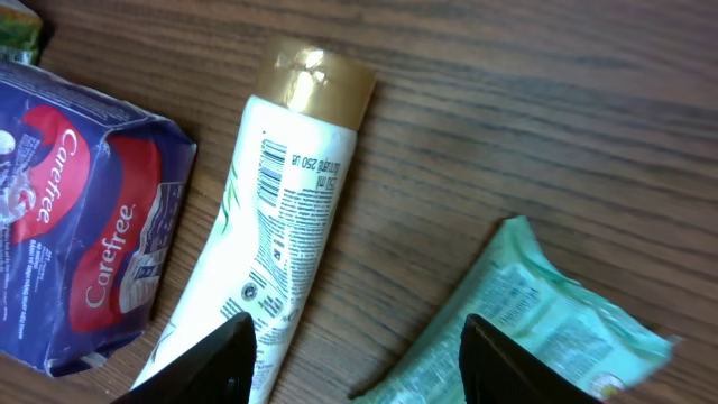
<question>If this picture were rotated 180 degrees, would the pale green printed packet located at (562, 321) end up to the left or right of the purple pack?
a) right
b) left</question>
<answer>b</answer>
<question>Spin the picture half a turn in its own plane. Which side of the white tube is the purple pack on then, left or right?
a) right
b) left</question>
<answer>a</answer>
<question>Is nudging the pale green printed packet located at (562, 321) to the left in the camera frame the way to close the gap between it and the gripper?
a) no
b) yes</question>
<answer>b</answer>
